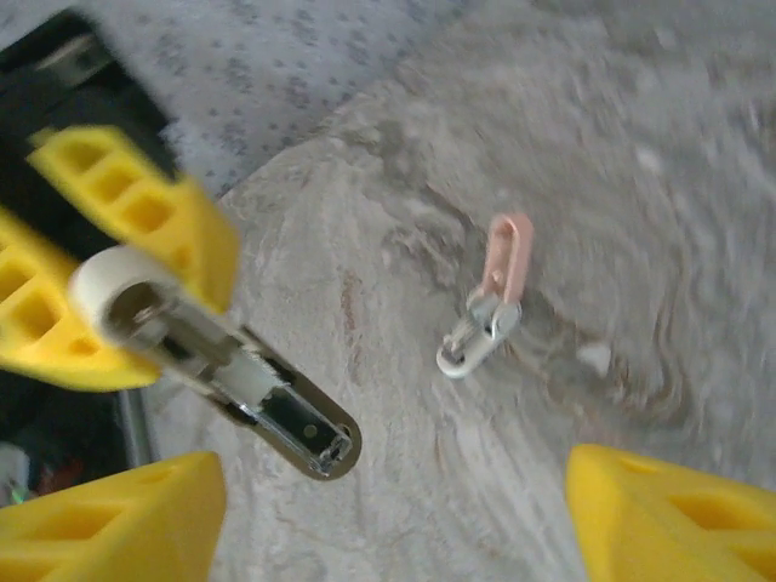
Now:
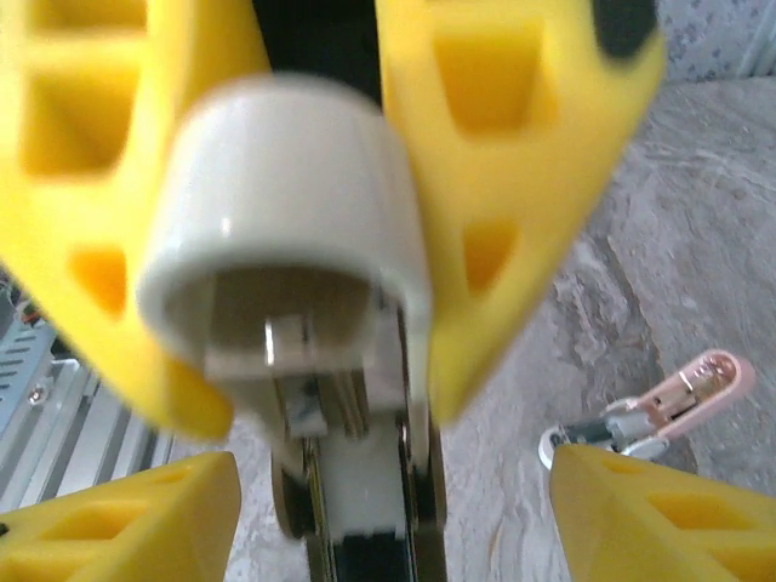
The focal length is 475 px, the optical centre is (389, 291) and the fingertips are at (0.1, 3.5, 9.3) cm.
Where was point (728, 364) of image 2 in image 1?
[508, 225]
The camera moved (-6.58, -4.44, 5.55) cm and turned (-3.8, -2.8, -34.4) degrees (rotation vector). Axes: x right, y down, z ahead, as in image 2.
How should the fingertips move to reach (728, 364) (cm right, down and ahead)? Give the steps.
Match in image 1: (508, 225)
Lens distortion: small
Without the rotation = (508, 225) rotated by (3.8, 2.8, 34.4) degrees = (559, 281)
Disparity in x = 559 - 728 = -169 px
Pixels from centre = 559 - 389 = 170 px
Depth = (focal length * move right - pixels from centre * move ahead) / disparity = (475 * (-6.58) - 170 * 5.55) / (-169) = (-3125.5 - 943.5) / (-169) = -4069 / (-169) = 24.1 cm
Right of the camera: about 17.4 cm
Down from the camera: about 3.7 cm
Offset = (right, down, depth) - fingertips = (17.4, 3.7, 24.1) - (0.1, 3.5, 9.3) = (17.3, 0.2, 14.8) cm
Between the fingers? no
